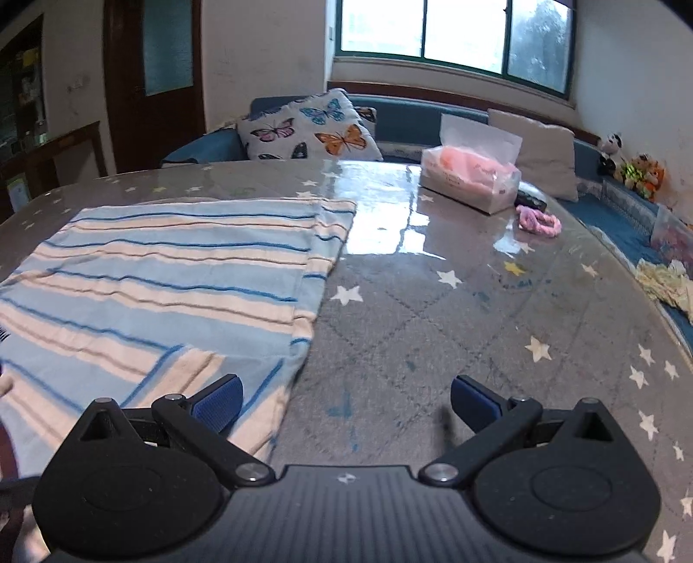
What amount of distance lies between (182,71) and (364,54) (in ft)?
4.580

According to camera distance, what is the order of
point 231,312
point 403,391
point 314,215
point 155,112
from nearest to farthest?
1. point 403,391
2. point 231,312
3. point 314,215
4. point 155,112

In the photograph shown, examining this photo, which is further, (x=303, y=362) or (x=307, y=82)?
(x=307, y=82)

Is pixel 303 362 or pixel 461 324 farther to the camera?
pixel 461 324

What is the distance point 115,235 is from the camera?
0.310 m

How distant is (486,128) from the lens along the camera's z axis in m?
0.359

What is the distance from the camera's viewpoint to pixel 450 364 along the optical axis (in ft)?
0.612

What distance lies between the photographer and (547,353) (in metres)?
0.193

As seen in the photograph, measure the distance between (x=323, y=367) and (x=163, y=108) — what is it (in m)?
2.545

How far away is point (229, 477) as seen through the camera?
55mm

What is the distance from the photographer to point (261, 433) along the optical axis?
13.6 cm

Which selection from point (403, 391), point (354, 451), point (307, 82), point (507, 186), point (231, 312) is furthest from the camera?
point (307, 82)

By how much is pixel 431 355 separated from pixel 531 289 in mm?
132

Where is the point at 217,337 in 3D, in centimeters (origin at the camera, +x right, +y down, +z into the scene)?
(-8.0, 2.3, 19.0)

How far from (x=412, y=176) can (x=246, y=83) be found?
1.741 metres

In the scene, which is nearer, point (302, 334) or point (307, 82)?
point (302, 334)

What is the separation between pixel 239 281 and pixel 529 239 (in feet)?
1.032

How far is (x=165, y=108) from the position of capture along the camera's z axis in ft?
5.875

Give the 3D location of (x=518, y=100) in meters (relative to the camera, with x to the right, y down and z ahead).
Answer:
(1.380, -1.594, 1.936)

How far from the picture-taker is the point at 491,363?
0.187 m

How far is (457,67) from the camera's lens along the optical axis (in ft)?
6.431

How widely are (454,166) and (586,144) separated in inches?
78.63

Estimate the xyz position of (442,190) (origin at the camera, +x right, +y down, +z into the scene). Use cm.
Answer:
(13.0, -14.8, 40.6)
